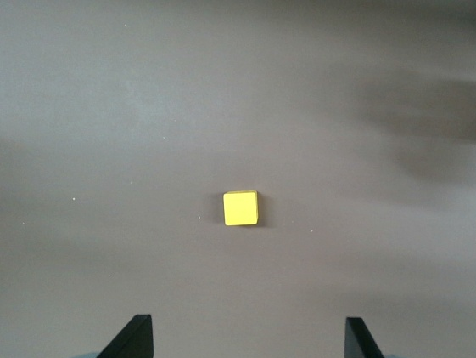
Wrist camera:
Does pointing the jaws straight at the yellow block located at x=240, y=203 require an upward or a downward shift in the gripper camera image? Up.
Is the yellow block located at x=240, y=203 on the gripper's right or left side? Left.
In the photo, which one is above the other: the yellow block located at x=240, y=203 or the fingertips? The yellow block located at x=240, y=203.
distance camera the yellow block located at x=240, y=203 50.4 cm.
